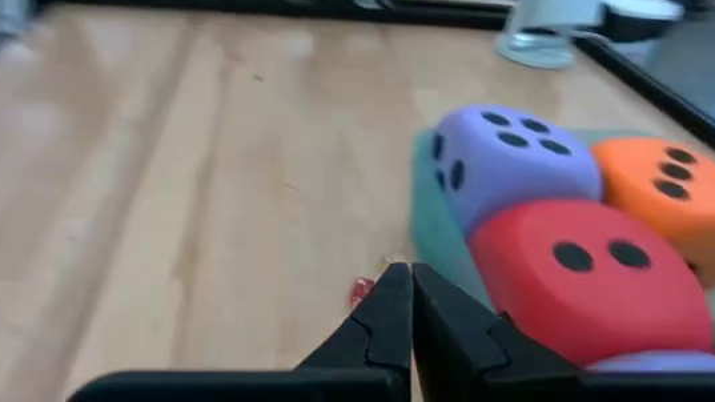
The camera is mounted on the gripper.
From the camera's point of view, which is nearer: the spot at pixel 69,344 or the spot at pixel 398,344? Answer in a sentence. Answer: The nearer one is the spot at pixel 398,344.
What's the distance to the spot at pixel 547,41 from the camera position? Answer in a sentence. Answer: The depth is 558 mm.
Find the depth of the spot at pixel 322,266. Answer in a sentence. Answer: It's about 264 mm away.
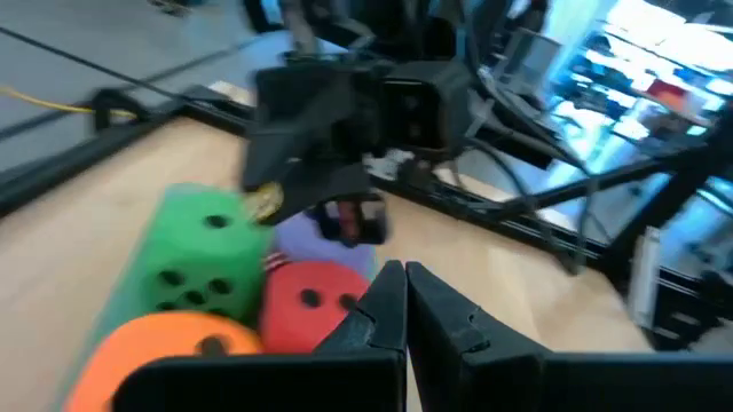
From the camera's point of view, which is nearer: the spot at pixel 167,55 or the spot at pixel 328,282? Answer in a sentence. Answer: The nearer one is the spot at pixel 328,282.
What's the distance to the spot at pixel 154,33 from the camera position? Answer in a sentence. Answer: The depth is 3120 mm.
Find the depth of the spot at pixel 417,294. Answer in a sentence. Answer: It's about 85 mm away.
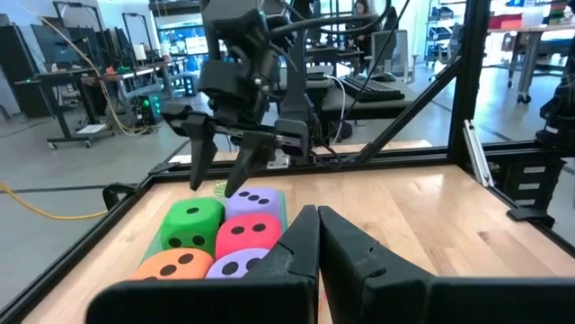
From the camera's point of view, which is nearer: the spot at pixel 302,229 or the spot at pixel 484,31? Answer in a sentence. Answer: The nearer one is the spot at pixel 302,229.
What's the distance to the spot at pixel 30,227 from the camera position? Answer in a sentence. Answer: The depth is 2197 mm.
Find the depth of the spot at pixel 192,118. Answer in a sentence. Answer: It's about 344 mm away.
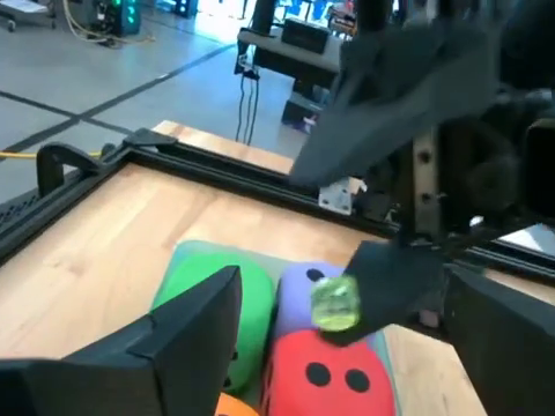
From the camera's point of view, which is nearer: the spot at pixel 446,74 or the spot at pixel 27,164? Answer in a sentence. Answer: The nearer one is the spot at pixel 446,74.
What's the distance to the spot at pixel 267,88 from the camera position? Answer in a sentence. Answer: The depth is 3691 mm.
Find the depth of the spot at pixel 507,305. Answer in a sentence. Answer: It's about 73 mm away.
